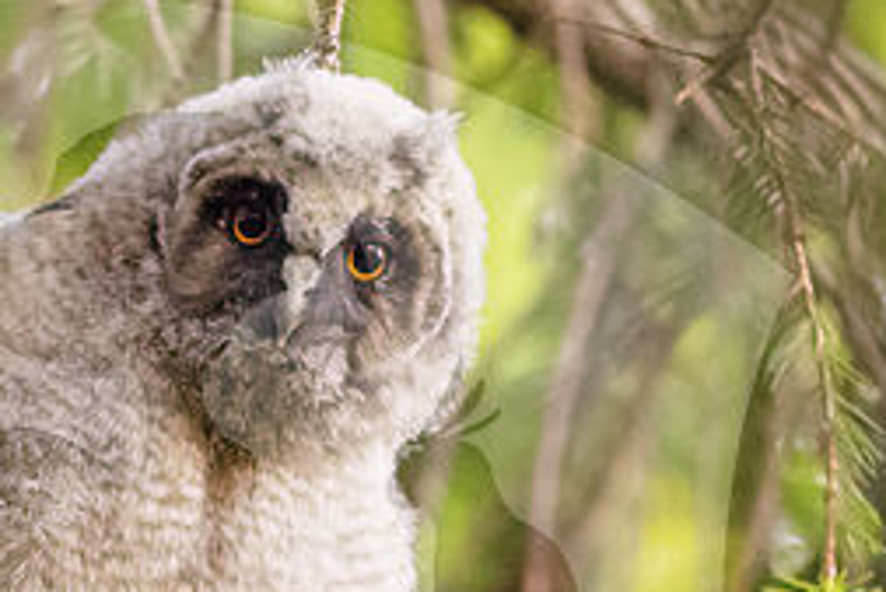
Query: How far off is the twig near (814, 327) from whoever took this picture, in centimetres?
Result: Approx. 87.3 cm.
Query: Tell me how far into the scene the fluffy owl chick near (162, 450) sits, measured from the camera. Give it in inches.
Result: Approx. 34.4 in.
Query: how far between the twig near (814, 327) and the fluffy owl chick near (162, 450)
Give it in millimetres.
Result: Approx. 194 mm.
